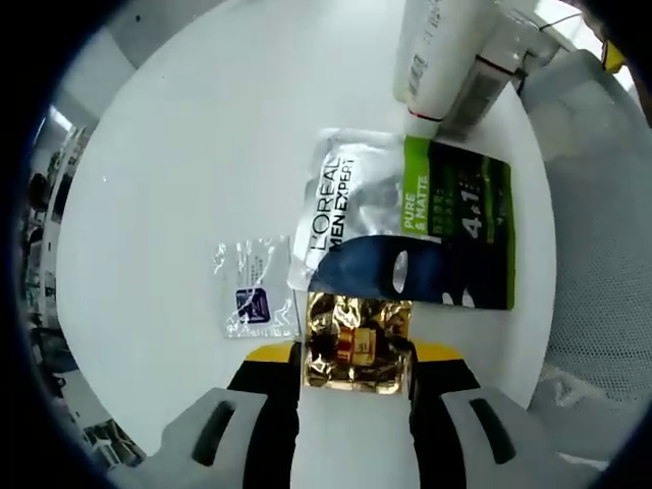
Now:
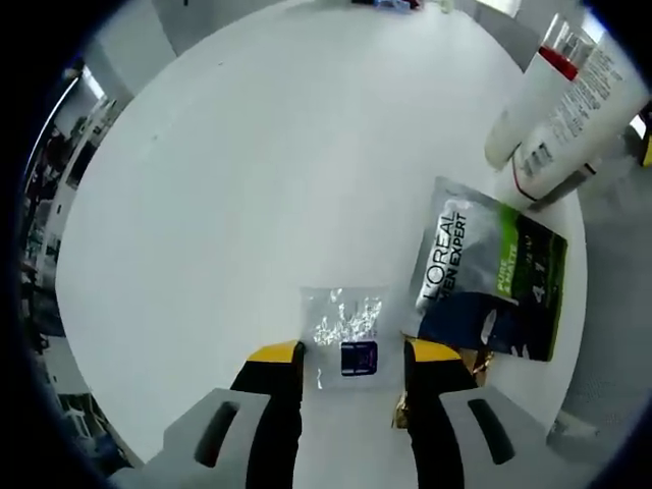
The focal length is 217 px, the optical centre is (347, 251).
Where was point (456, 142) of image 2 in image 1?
[350, 91]
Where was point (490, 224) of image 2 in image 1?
[386, 160]
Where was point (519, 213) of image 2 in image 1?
[430, 142]
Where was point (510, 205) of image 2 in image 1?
[415, 135]
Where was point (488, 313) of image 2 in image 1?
[396, 256]
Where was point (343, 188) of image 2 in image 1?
[236, 167]
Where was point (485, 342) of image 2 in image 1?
[400, 291]
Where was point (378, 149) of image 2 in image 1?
[267, 122]
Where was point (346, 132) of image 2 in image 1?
[242, 117]
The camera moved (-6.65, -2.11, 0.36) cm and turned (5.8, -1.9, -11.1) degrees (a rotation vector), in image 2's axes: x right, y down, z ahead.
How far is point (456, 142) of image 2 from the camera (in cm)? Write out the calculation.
In image 1: (350, 91)
Lens distortion: too large to triangulate
Depth by eye ≈ 16.1 cm
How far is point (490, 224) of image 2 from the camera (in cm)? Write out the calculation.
In image 1: (386, 160)
Lens distortion: too large to triangulate
Depth by eye ≈ 13.7 cm
